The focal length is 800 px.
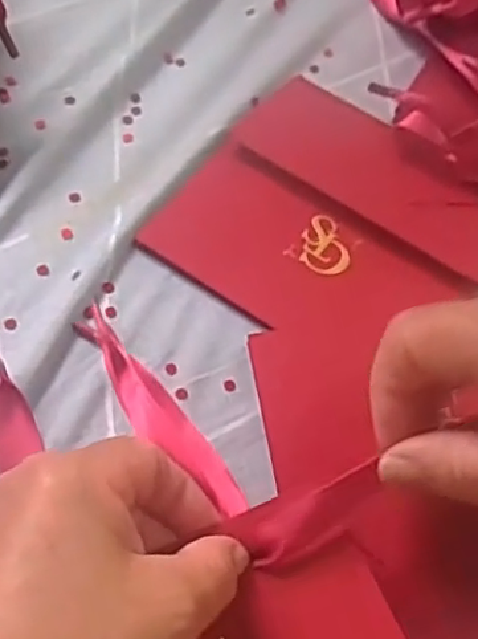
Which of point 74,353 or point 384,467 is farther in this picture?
point 74,353

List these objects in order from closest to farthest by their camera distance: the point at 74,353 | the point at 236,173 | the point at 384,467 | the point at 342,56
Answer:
the point at 384,467, the point at 74,353, the point at 236,173, the point at 342,56

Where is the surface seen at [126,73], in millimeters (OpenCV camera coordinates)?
(-57, -121, 425)

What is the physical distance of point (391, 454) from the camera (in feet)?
0.836

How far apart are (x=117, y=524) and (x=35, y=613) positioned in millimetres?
36

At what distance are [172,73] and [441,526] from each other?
0.271 metres

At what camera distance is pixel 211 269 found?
0.362 metres

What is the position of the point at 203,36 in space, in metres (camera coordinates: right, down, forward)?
(-0.019, -0.148, 0.452)

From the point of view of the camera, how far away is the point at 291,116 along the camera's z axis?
1.350 ft

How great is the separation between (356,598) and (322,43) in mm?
314

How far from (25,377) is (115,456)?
98 millimetres

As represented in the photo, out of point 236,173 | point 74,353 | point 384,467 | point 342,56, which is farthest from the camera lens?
point 342,56

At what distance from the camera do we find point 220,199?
384 millimetres

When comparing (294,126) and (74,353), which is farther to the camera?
(294,126)

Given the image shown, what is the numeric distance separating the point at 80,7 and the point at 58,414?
0.244 m

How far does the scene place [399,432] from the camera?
0.254 m

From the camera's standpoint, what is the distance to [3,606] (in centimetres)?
19.8

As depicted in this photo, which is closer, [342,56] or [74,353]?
[74,353]

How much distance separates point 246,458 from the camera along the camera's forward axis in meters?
0.314

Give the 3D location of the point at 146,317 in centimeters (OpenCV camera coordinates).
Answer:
(-4.0, 0.1, 34.9)

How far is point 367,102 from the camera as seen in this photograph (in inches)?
17.04

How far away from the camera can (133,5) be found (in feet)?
1.504

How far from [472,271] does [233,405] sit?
12.7cm
